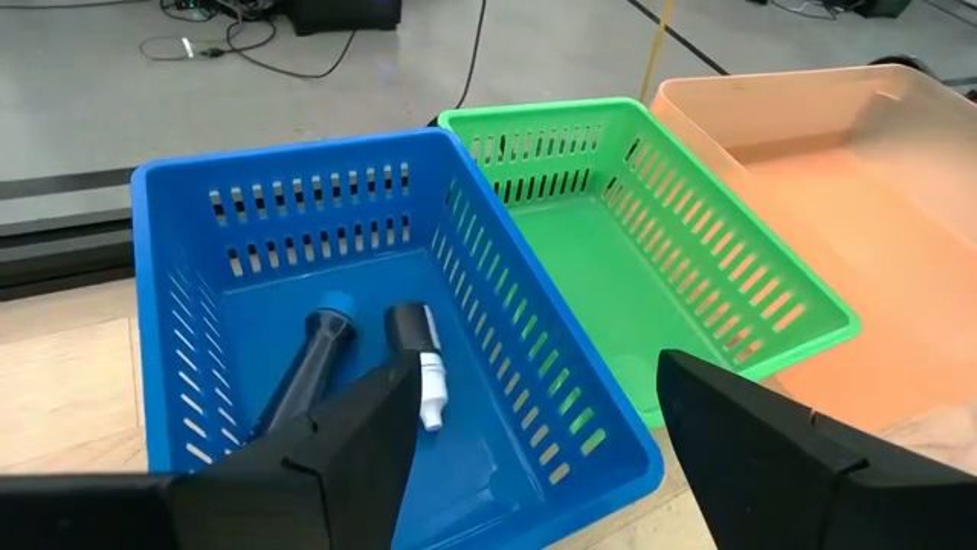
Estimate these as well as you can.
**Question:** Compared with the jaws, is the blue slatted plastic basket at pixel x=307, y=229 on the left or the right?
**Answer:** left

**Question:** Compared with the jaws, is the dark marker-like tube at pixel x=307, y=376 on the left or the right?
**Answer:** left

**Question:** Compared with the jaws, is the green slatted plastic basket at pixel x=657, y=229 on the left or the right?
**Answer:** right

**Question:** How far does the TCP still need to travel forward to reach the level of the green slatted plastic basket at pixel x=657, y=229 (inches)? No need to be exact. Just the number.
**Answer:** 6

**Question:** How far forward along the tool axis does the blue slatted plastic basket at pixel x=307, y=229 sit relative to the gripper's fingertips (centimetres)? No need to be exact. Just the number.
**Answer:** 9

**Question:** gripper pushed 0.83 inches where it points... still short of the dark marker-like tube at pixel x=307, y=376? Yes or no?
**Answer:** yes

